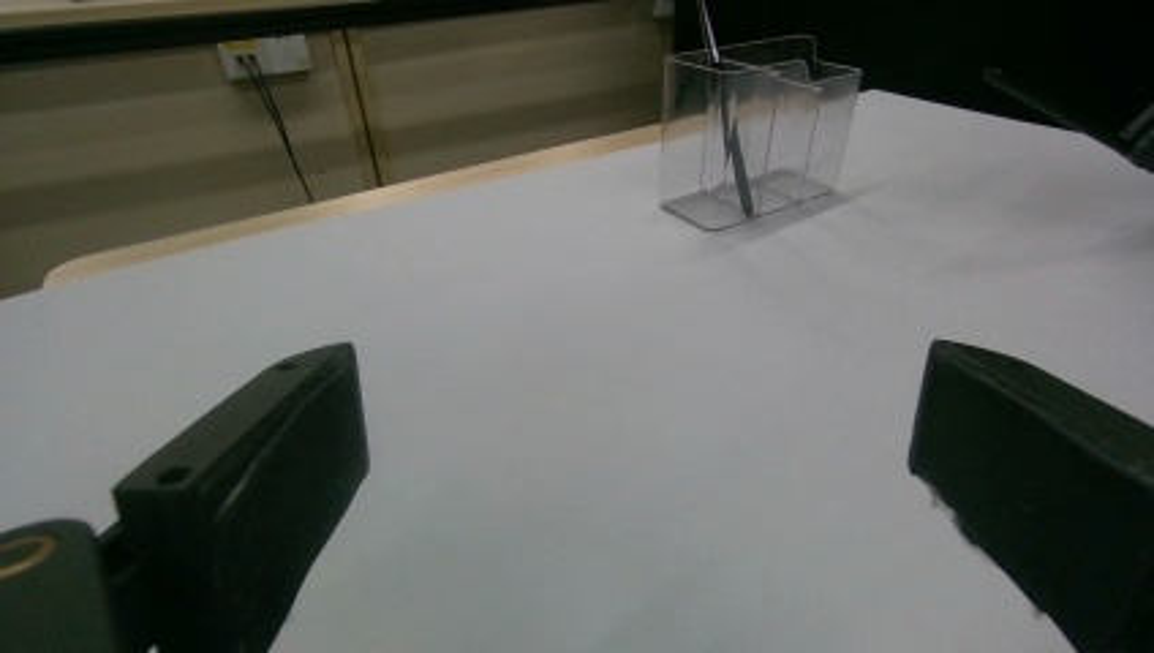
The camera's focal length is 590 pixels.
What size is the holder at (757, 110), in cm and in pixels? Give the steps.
Actual span ≈ 12.1 cm
Edge pixels: (760, 42), (760, 216)
Apparent span = 216 - 42 = 174 px
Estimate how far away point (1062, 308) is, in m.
0.30
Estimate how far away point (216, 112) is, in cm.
123.7
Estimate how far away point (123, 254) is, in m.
0.44
